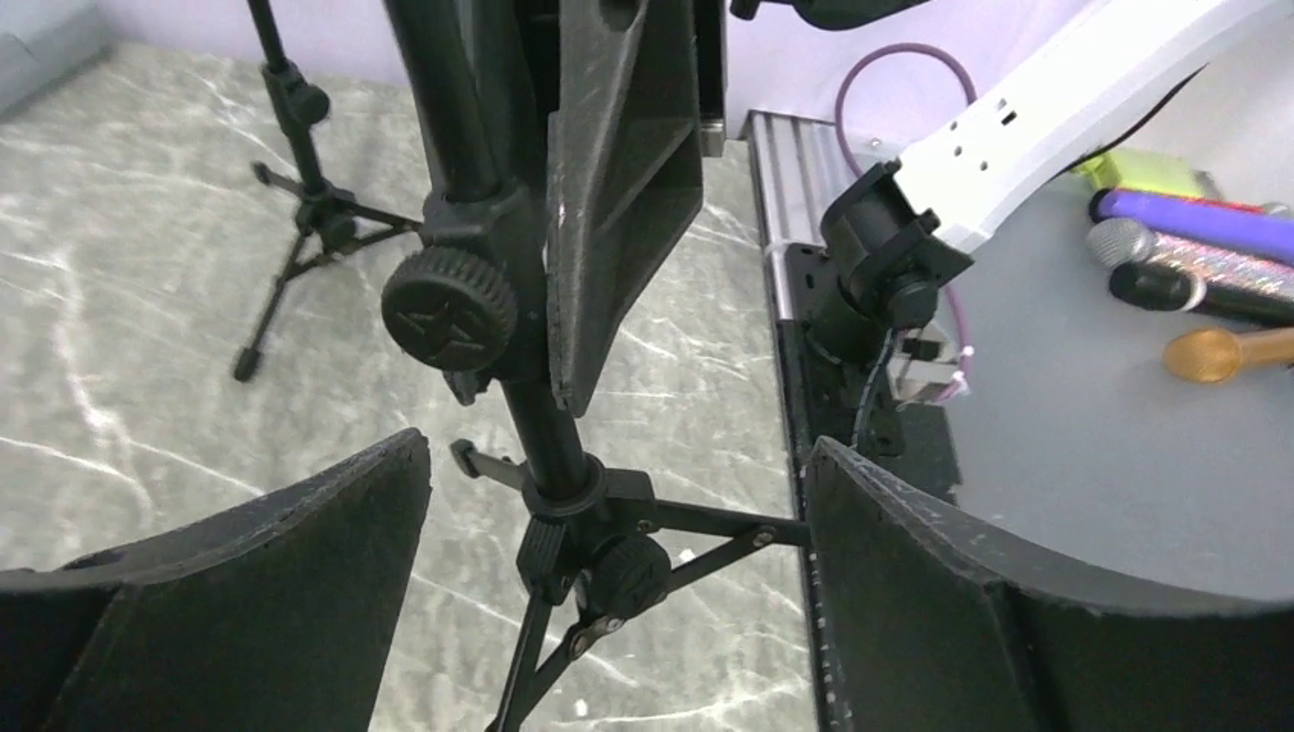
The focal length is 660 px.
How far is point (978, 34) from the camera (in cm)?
60.8
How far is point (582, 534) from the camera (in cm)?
17.0
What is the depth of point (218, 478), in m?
0.385
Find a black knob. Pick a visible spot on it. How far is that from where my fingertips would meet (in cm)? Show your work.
Where the fingertips would meet: pixel (618, 447), depth ≈ 14.9 cm
Black knob: pixel (446, 296), depth ≈ 10.7 cm
Forward = object depth - fingertip depth = 10.7 - 14.9 = -4.2 cm
Right of the fingertips ≈ -2.6 cm
Down from the fingertips ≈ -2.9 cm
Distance = √(forward² + right² + down²) = √((-4.2)² + (-2.6)² + (-2.9)²) = 5.7 cm
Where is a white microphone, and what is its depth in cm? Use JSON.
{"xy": [1125, 243], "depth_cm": 61.4}
